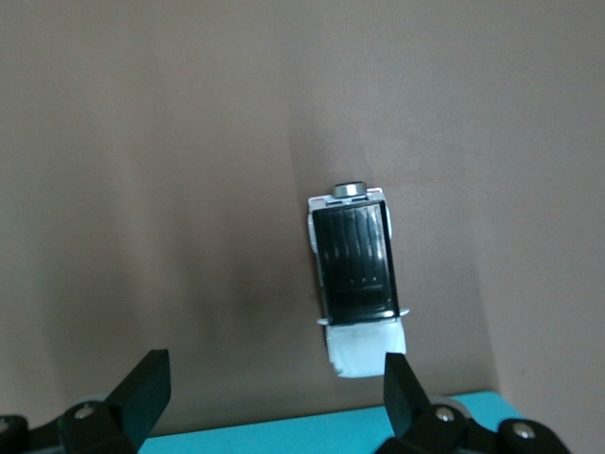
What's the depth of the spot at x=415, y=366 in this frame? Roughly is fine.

approximately 27 cm

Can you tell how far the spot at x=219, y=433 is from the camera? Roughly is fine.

approximately 27 cm

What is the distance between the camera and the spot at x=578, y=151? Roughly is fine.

approximately 24 cm

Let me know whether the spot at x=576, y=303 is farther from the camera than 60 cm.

no

